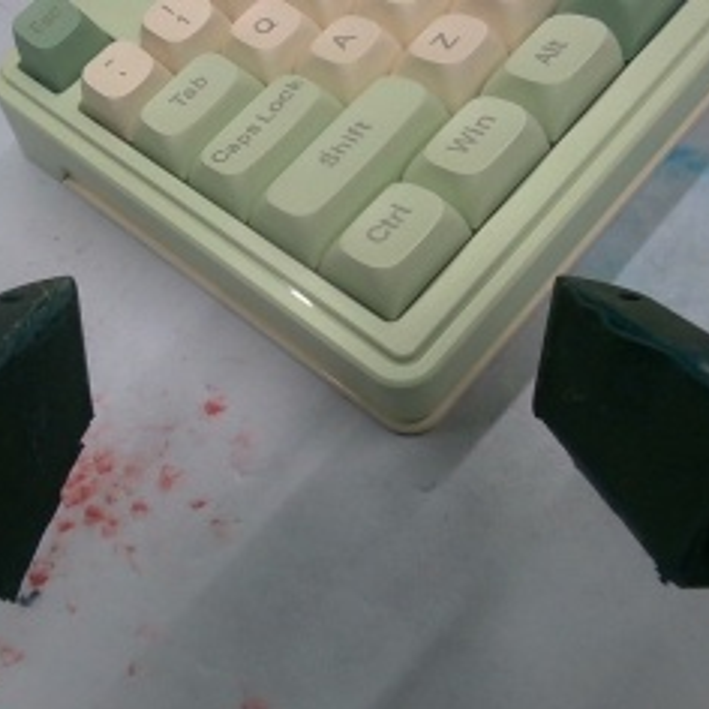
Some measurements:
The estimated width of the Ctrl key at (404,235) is 0.02m.
